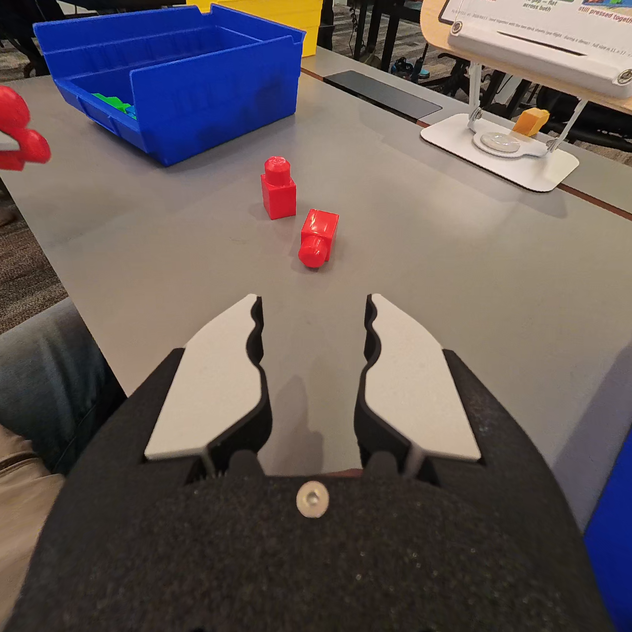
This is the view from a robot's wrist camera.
### What is the distance between the camera and the tipped block seen at [318, 237]?
About 10.2in.

### What is the distance between the camera and the orange block seen at [530, 123]?
About 18.5in.

### What is the distance between the camera and the white stand seen at [505, 153]?
About 16.8in.

